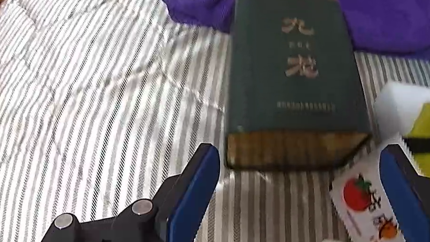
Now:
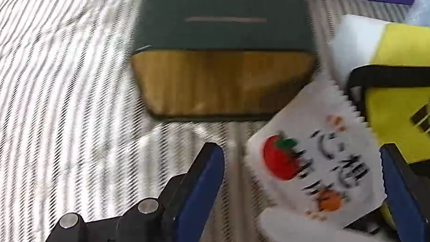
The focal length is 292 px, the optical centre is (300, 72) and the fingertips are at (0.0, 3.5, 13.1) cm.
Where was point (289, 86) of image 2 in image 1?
[344, 150]
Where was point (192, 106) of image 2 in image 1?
[262, 159]
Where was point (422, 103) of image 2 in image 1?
out of view
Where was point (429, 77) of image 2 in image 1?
out of view
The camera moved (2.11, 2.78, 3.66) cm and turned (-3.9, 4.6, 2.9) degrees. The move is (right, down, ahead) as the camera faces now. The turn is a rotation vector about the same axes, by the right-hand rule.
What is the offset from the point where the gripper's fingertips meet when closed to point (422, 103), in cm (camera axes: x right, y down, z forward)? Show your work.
Same point in image 1: out of view, so can't triangulate
Depth ~ 13.8 cm
Right of the camera ~ 6.2 cm
Down from the camera ~ 1.5 cm
From the fingertips = (right, down, depth) - fingertips = (6.2, 1.5, 13.8) - (0.0, 3.5, 13.1) = (6.2, -2.0, 0.7) cm
Between the fingers? no
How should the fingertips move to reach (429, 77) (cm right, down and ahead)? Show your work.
Same point in image 1: out of view, so can't triangulate
Depth ~ 13.9 cm
Right of the camera ~ 6.6 cm
Down from the camera ~ 0.3 cm
From the fingertips = (right, down, depth) - fingertips = (6.6, 0.3, 13.9) - (0.0, 3.5, 13.1) = (6.6, -3.2, 0.8) cm
Between the fingers? no
